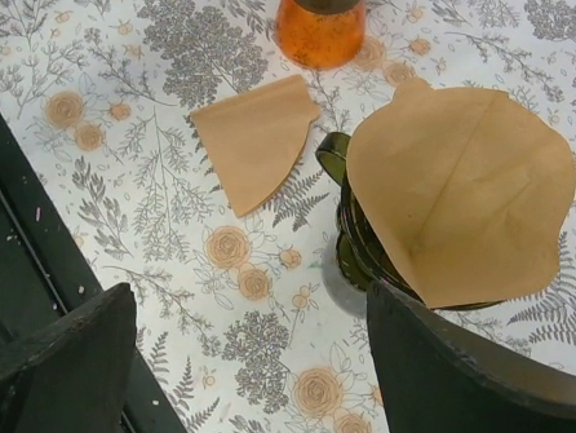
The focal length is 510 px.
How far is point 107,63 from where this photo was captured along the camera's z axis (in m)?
0.504

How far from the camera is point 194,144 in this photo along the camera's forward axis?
0.482 meters

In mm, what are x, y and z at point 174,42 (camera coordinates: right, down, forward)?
(-115, -177, 512)

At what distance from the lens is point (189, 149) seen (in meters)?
0.481

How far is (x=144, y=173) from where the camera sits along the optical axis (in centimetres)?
47.3

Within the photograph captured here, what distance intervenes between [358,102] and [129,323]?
0.403 meters

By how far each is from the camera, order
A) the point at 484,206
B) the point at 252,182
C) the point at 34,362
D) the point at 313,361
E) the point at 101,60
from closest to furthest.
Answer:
the point at 34,362
the point at 484,206
the point at 313,361
the point at 252,182
the point at 101,60

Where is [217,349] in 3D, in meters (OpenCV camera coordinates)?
(-0.061, 0.115, 0.431)

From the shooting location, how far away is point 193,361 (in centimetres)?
42.8

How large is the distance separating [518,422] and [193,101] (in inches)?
18.41

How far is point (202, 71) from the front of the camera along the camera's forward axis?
504 millimetres

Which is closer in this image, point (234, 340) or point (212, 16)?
point (234, 340)

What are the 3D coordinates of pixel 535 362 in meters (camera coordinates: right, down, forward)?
(0.043, 0.025, 0.089)

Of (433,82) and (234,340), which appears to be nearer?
(234,340)

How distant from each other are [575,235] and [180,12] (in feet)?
1.438

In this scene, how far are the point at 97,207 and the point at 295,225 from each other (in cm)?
18.5

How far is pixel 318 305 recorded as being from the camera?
1.457ft

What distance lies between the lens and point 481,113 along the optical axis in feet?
0.839

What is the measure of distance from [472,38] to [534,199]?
12.78 inches

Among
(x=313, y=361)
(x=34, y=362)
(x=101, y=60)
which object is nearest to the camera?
(x=34, y=362)

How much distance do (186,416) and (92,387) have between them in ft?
1.112

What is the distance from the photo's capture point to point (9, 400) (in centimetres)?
7.0

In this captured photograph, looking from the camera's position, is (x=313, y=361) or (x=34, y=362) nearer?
(x=34, y=362)
